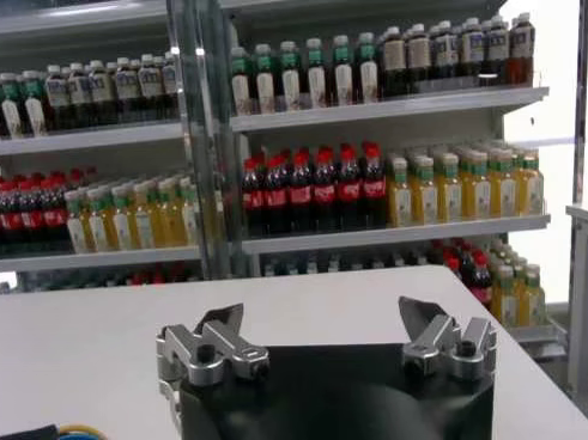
**Distance of the point at (145, 354) from the lens?**
460 millimetres

**Now find how far the point at (152, 356) is from the point at (428, 139).**
927 millimetres

**How much more distant than the point at (152, 356) is the point at (428, 139)?**
651 millimetres

**Estimate depth: the point at (501, 238).**
1114 millimetres

**What's the z-distance of the point at (467, 317) from the camera?**
533 millimetres

**So how far is the point at (467, 317) from the point at (389, 336)?**
129 millimetres

**How far is the point at (389, 336) from me, looking through this camera?**
487 millimetres

